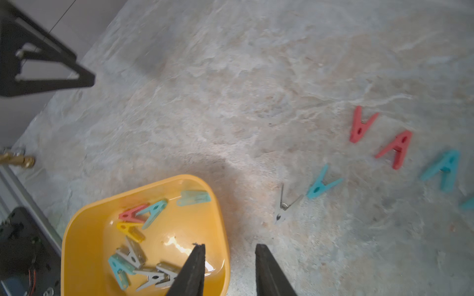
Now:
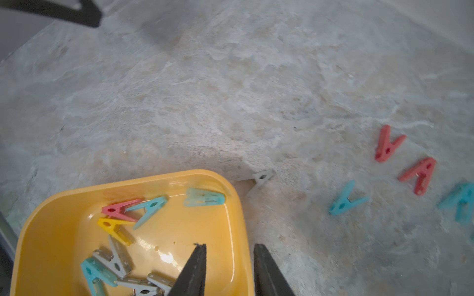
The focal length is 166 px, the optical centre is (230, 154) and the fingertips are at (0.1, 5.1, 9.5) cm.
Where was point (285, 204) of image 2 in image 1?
[266, 194]
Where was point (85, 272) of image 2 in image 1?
[111, 265]
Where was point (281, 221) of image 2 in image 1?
[263, 210]
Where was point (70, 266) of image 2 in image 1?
[101, 262]
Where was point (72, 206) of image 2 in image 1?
[97, 215]
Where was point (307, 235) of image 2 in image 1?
[288, 219]
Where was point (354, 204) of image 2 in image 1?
[328, 186]
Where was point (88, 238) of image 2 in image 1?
[112, 240]
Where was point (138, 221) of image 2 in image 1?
[145, 222]
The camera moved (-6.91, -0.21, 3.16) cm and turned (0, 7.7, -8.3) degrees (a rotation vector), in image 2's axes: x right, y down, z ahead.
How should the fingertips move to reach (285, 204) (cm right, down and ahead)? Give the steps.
Match in image 1: (266, 194)
Lens distortion: small
Without the rotation = (266, 194) rotated by (0, -7.7, 8.3) degrees = (237, 196)
Parallax in x = 237 - 285 = -48 px
Pixels from centre = 237 - 230 = 7 px
Depth = (focal length × move right - pixels from centre × move ahead) / parallax = (166 × (-6.91) - 7 × 3.16) / (-48) = (-1147.06 - 22.12) / (-48) = -1169.18 / (-48) = 24.4 cm
Right of the camera ≈ 8.0 cm
Down from the camera ≈ 6.8 cm
From the fingertips = (right, down, depth) - fingertips = (8.0, 6.8, 24.4) - (0.1, 5.1, 9.5) = (7.9, 1.7, 14.9) cm
Between the fingers? no
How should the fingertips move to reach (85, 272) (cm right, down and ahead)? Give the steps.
Match in image 1: (111, 265)
Lens distortion: small
Without the rotation = (111, 265) rotated by (0, -7.7, 8.3) degrees = (56, 257)
Parallax in x = 56 - 85 = -29 px
Pixels from centre = 56 - 230 = -174 px
Depth = (focal length × move right - pixels from centre × move ahead) / parallax = (166 × (-6.91) - (-174) × 3.16) / (-29) = (-1147.06 - (-549.84)) / (-29) = -597.22 / (-29) = 20.6 cm
Right of the camera ≈ -18.1 cm
Down from the camera ≈ 13.6 cm
From the fingertips = (right, down, depth) - fingertips = (-18.1, 13.6, 20.6) - (0.1, 5.1, 9.5) = (-18.2, 8.5, 11.1) cm
Between the fingers? no
